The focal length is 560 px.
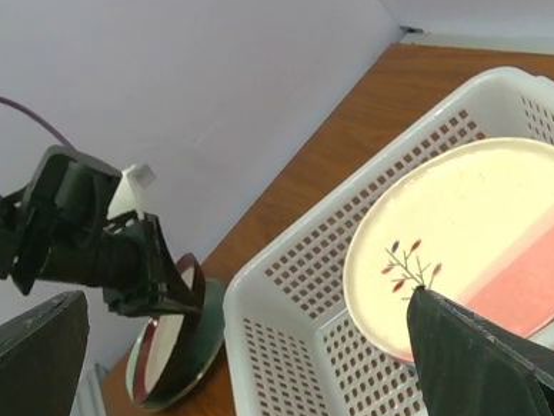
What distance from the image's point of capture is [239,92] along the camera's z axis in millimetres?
852

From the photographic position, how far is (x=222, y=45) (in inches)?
32.33

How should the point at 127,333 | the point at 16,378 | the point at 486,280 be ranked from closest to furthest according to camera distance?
the point at 16,378 < the point at 486,280 < the point at 127,333

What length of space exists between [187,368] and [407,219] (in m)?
0.333

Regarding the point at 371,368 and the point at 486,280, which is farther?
the point at 371,368

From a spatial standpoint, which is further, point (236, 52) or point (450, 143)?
point (236, 52)

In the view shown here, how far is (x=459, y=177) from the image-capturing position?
49.5 cm

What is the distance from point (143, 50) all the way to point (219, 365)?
0.438 m

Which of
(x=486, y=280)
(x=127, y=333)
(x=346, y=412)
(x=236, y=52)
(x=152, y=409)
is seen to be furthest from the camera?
(x=127, y=333)

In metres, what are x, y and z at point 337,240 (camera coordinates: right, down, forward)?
(0.060, 0.033, 0.563)

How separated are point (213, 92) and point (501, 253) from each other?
20.92 inches

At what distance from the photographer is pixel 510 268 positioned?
16.14 inches

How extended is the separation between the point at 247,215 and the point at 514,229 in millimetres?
491

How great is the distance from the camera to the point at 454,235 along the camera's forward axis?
46.1cm

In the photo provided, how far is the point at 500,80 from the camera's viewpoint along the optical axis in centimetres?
49.3

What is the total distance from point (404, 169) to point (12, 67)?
52.0 centimetres

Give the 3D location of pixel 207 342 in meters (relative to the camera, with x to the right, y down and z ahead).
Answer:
(-0.085, 0.165, 0.680)

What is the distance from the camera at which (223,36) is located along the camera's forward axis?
0.819 metres

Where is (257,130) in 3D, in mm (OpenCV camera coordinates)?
(-31, -120, 882)

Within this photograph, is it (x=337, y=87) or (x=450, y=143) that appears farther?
(x=337, y=87)

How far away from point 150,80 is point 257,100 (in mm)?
166

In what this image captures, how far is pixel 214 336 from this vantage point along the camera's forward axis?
68.2cm

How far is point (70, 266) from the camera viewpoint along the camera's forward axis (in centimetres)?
49.8
